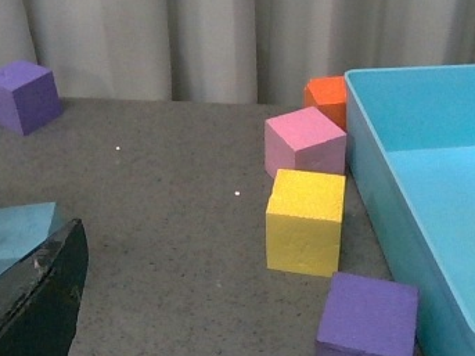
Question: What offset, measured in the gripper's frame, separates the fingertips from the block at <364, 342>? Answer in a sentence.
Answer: To land the fingertips on the block at <364, 342>, translate the gripper 5.6cm to the right, 21.6cm down and 14.0cm forward.

